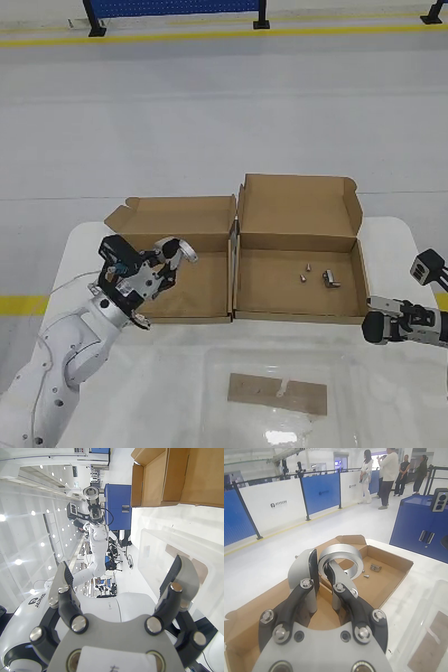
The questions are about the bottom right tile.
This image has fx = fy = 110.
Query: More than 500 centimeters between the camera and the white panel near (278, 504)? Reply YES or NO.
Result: NO
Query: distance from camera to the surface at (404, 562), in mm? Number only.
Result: 490
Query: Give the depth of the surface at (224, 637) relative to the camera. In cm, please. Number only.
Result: 25
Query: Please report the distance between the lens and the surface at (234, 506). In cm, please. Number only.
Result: 194
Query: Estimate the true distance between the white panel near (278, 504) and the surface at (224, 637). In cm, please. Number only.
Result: 307
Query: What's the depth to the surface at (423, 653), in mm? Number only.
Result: 281
